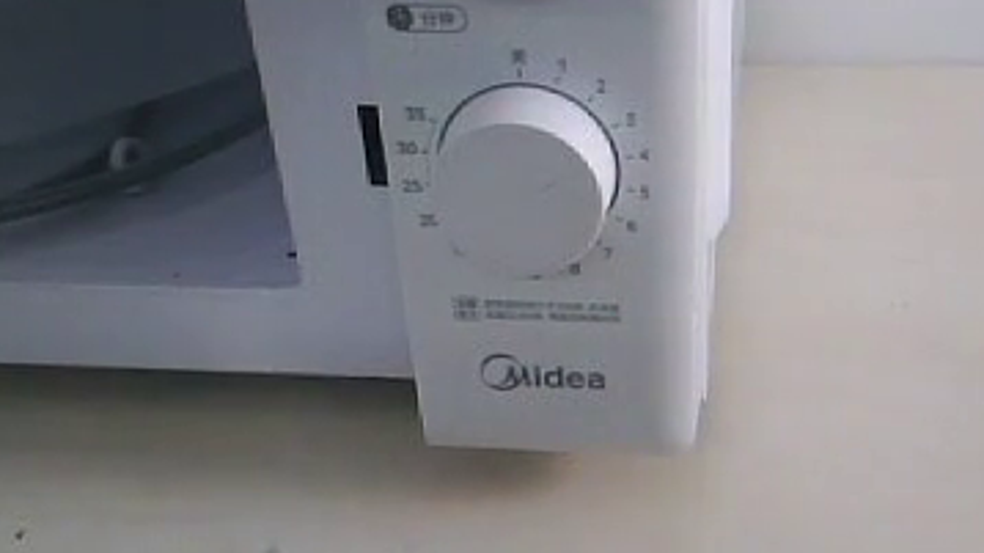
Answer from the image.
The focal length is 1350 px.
**What's the dial panel's width? [cm]**
Roughly 4.4 cm.

**How far off is the dial panel from whoever took this picture? [cm]**
Roughly 32.5 cm.

